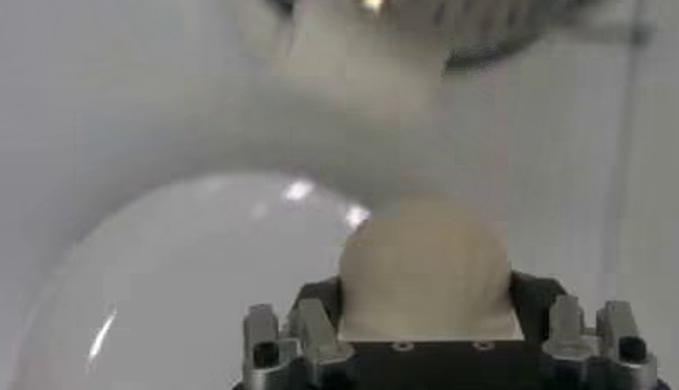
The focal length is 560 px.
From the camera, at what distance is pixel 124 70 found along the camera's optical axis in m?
0.451

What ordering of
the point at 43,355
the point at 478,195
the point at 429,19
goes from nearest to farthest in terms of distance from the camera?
the point at 429,19 → the point at 43,355 → the point at 478,195

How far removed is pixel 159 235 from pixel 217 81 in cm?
13.0

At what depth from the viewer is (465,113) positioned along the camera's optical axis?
1.665 ft

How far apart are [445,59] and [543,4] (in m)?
0.101

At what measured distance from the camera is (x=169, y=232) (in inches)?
17.44

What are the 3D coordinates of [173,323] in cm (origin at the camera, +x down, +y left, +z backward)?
(9.8, 12.6, -45.0)

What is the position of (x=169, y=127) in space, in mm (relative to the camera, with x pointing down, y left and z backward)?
(-54, 133, -456)

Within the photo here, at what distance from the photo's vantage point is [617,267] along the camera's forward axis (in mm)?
532

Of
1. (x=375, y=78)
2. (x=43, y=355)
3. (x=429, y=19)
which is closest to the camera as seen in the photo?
(x=375, y=78)

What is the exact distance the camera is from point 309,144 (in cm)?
47.8

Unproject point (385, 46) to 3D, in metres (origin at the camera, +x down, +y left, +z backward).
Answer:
(-0.077, -0.024, -0.284)

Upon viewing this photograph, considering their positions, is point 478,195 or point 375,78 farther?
point 478,195

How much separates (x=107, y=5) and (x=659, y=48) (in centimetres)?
53.5

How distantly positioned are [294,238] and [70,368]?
18.4 cm

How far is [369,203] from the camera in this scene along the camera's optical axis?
488mm

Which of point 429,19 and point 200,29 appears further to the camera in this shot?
point 200,29

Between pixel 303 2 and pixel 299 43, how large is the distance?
0.069ft

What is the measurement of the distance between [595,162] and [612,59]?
111 mm

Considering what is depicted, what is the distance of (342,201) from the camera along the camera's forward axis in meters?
0.461

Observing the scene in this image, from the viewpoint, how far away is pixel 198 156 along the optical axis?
1.510 ft

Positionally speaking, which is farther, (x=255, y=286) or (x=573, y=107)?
(x=573, y=107)

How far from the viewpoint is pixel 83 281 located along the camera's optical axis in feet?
1.407
